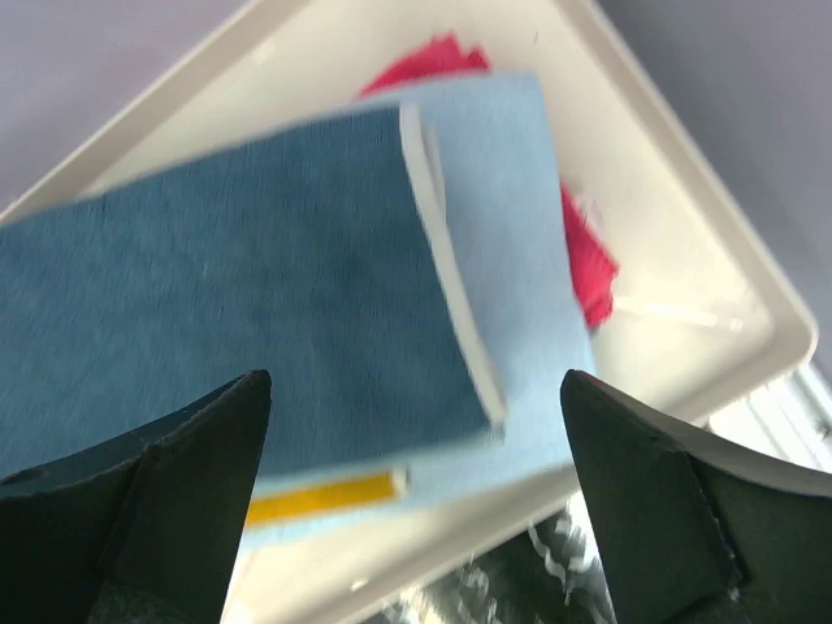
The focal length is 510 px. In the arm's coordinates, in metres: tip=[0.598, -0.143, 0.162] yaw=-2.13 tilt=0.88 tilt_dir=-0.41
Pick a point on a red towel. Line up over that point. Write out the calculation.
Red towel: at (593, 267)
Going straight down, the gripper lands at: (427, 375)
Gap right in the picture: about 0.061 m
Gap up in the picture: about 0.040 m
Picture right, in the arm's axes = (cos(yaw), sin(yaw)) = (cos(-2.13), sin(-2.13)) = (-0.531, -0.848)
Picture up, in the arm's axes = (-sin(yaw), cos(yaw)) = (0.848, -0.531)
Move = gap right * picture right + gap up * picture up = 0.061 * (-0.531, -0.848) + 0.040 * (0.848, -0.531) = (0.002, -0.073) m
New position = tip + move = (0.598, -0.143) + (0.002, -0.073) = (0.600, -0.216) m
Distance to move = sqrt(0.002^2 + (-0.073)^2) = 0.073 m
Lined up before the move (within 0.02 m)? 0.073 >= 0.02, so no
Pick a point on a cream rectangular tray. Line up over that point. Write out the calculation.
Cream rectangular tray: at (709, 321)
Going straight down, the gripper lands at: (427, 375)
Gap right in the picture: about 0.118 m
Gap up in the picture: about 0.016 m
Picture right, in the arm's axes = (cos(yaw), sin(yaw)) = (cos(-2.13), sin(-2.13)) = (-0.531, -0.848)
Picture up, in the arm's axes = (-sin(yaw), cos(yaw)) = (0.848, -0.531)
Move = gap right * picture right + gap up * picture up = 0.118 * (-0.531, -0.848) + 0.016 * (0.848, -0.531) = (-0.049, -0.109) m
New position = tip + move = (0.598, -0.143) + (-0.049, -0.109) = (0.549, -0.252) m
Distance to move = sqrt((-0.049)^2 + (-0.109)^2) = 0.120 m
Lined up before the move (within 0.02 m)? 0.120 >= 0.02, so no
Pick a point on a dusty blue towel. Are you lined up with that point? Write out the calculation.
Dusty blue towel: at (273, 254)
Going straight down, the gripper lands at: (427, 375)
Gap right in the picture: about -0.053 m
Gap up in the picture: about 0.042 m
Picture right, in the arm's axes = (cos(yaw), sin(yaw)) = (cos(-2.13), sin(-2.13)) = (-0.531, -0.848)
Picture up, in the arm's axes = (-sin(yaw), cos(yaw)) = (0.848, -0.531)
Move = gap right * picture right + gap up * picture up = -0.053 * (-0.531, -0.848) + 0.042 * (0.848, -0.531) = (0.064, 0.023) m
New position = tip + move = (0.598, -0.143) + (0.064, 0.023) = (0.662, -0.120) m
Distance to move = sqrt(0.064^2 + 0.023^2) = 0.068 m
Lined up (within 0.02 m)? 0.068 >= 0.02, so no
